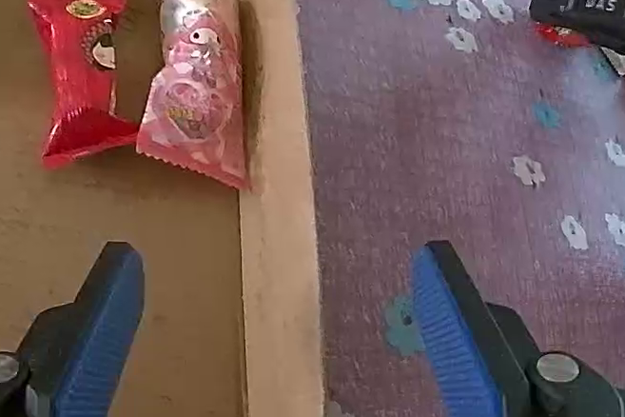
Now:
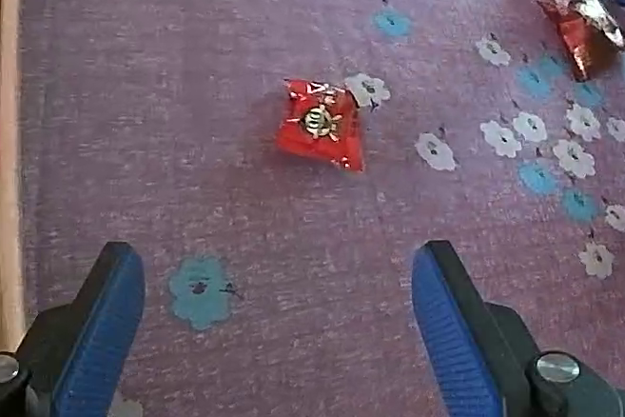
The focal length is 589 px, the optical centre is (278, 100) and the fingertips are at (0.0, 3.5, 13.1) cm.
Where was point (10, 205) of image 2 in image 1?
[306, 230]
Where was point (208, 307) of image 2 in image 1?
[412, 338]
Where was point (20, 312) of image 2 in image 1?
[299, 334]
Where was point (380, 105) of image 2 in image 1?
[538, 185]
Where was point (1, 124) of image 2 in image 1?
[267, 148]
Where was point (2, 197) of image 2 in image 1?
[283, 219]
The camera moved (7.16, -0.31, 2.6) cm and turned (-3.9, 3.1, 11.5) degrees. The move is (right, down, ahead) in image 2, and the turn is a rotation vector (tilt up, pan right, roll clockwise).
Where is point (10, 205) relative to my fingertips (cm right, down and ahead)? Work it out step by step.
Match in image 1: (306, 230)
Lens distortion: too large to triangulate
Depth by eye ≈ 13.5 cm
Right of the camera ≈ -6.7 cm
Down from the camera ≈ 2.6 cm
From the fingertips = (right, down, depth) − fingertips = (-6.7, 2.6, 13.5) − (0.0, 3.5, 13.1) = (-6.7, -0.9, 0.4) cm
Would closing now pinch that exact spot? no
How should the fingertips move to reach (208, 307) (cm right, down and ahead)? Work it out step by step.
Match in image 1: (412, 338)
Lens distortion: too large to triangulate
Depth by eye ≈ 17.1 cm
Right of the camera ≈ -2.1 cm
Down from the camera ≈ 6.3 cm
From the fingertips = (right, down, depth) − fingertips = (-2.1, 6.3, 17.1) − (0.0, 3.5, 13.1) = (-2.1, 2.8, 4.0) cm
Would closing now pinch that exact spot? no
